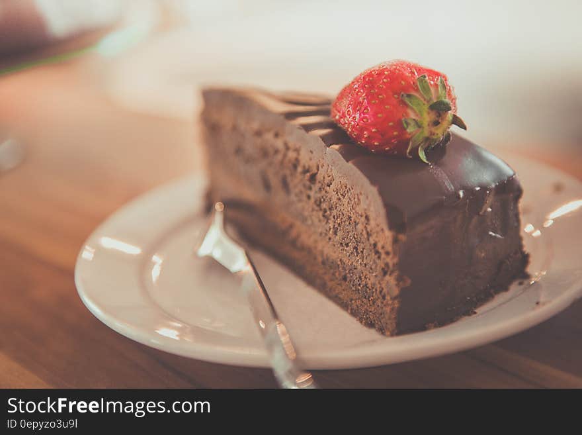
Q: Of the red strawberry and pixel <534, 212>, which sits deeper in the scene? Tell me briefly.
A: Pixel <534, 212> is more distant.
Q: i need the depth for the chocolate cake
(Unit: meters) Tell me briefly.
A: Around 0.249 m.
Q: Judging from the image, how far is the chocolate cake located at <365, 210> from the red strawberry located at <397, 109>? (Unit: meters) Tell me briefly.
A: Straight line: 0.031 m.
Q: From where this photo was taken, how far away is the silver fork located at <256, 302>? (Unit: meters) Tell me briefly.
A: Approximately 0.256 m.
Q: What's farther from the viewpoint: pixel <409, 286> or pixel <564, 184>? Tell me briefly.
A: Pixel <564, 184> is further away.
